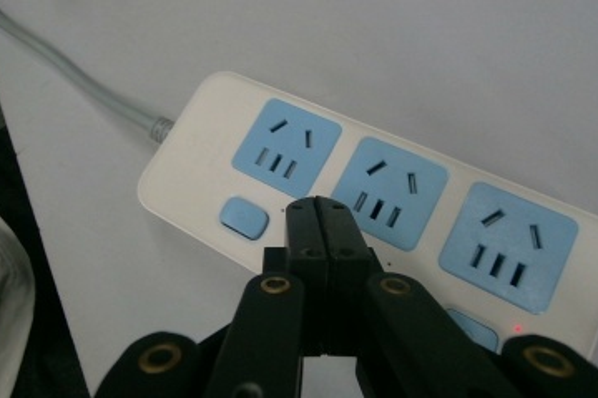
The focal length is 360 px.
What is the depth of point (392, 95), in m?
0.172
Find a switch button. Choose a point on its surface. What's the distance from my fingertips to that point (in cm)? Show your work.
Where the fingertips would meet: at (305, 219), depth ≈ 11.2 cm
Switch button: at (245, 218), depth ≈ 13.7 cm
Forward = object depth − fingertip depth = 13.7 − 11.2 = 2.5 cm
Right of the fingertips ≈ -2.1 cm
Down from the fingertips ≈ 0.1 cm
Total distance = √(forward² + right² + down²) = √(2.5² + (-2.1)² + 0.1²) = 3.3 cm
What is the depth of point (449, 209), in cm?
12.4
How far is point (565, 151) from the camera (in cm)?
14.9
